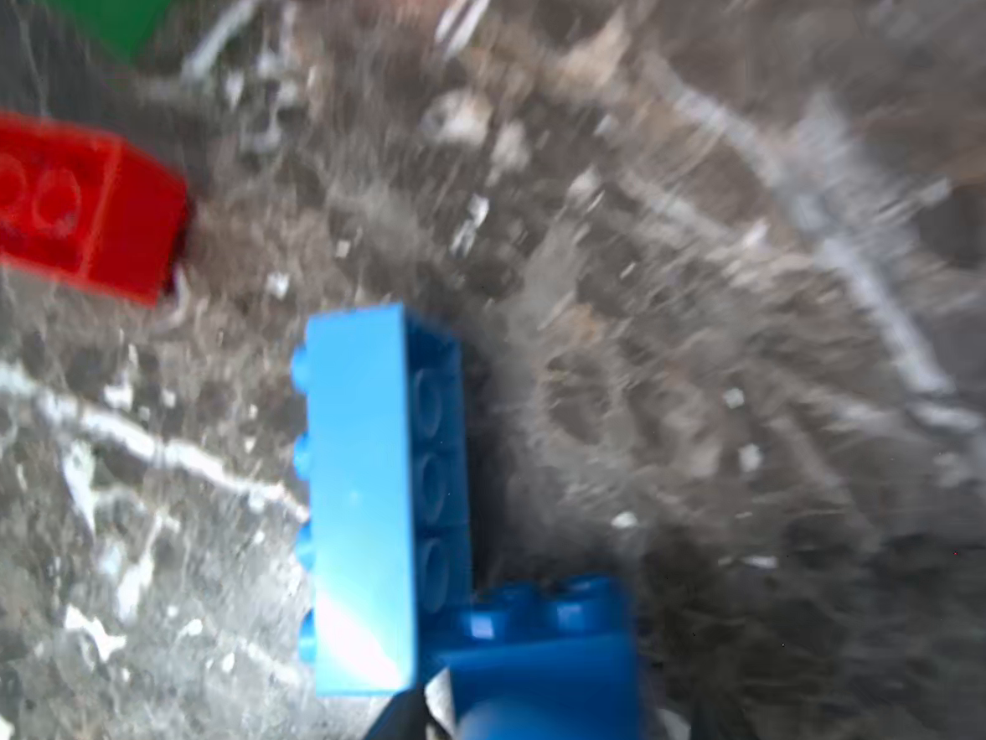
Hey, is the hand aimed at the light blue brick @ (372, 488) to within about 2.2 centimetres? no
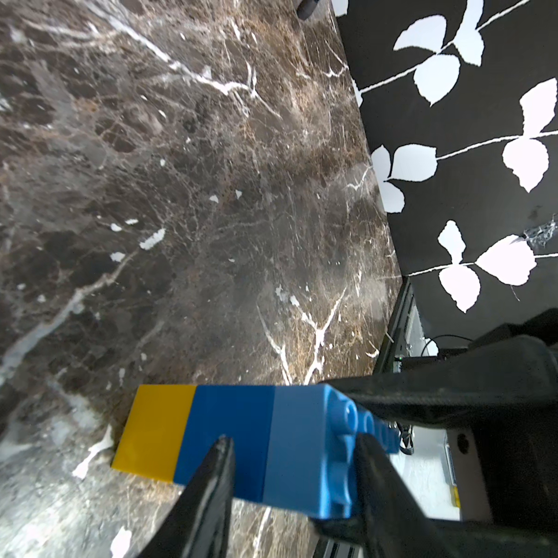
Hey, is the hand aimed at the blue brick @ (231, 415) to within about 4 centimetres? yes
